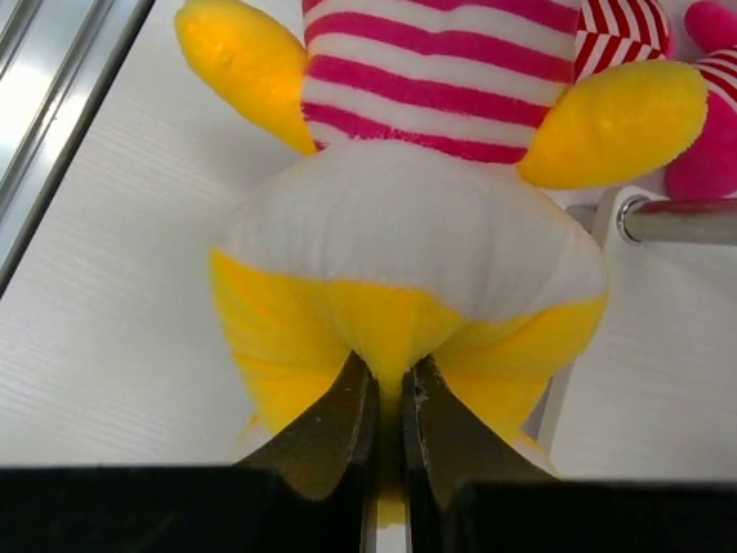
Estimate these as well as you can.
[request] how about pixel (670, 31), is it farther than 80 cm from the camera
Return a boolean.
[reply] False
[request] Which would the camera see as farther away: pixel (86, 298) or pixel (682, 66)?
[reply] Pixel (86, 298).
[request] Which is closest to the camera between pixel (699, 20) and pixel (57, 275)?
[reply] Pixel (57, 275).
